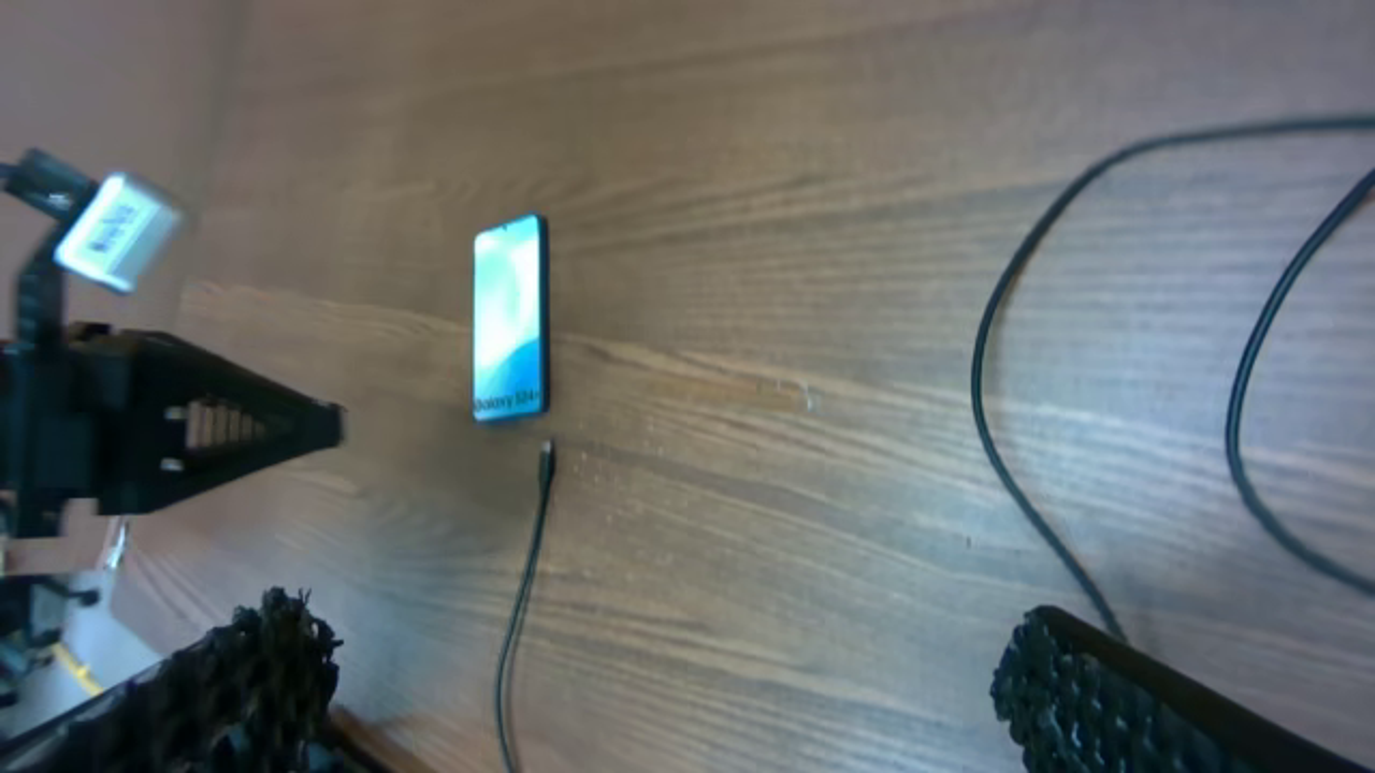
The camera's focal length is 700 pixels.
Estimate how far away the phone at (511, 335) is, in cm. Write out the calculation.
True size ~ 15.7 cm
Edges: (511, 222), (511, 417)
Apparent size = 417 - 222 = 195 px
Distance = focal length * true size / apparent size = 700 * 15.7 / 195 = 56.4 cm
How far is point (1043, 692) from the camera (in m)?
0.09
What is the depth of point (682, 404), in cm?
45.6
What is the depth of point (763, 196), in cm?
44.6
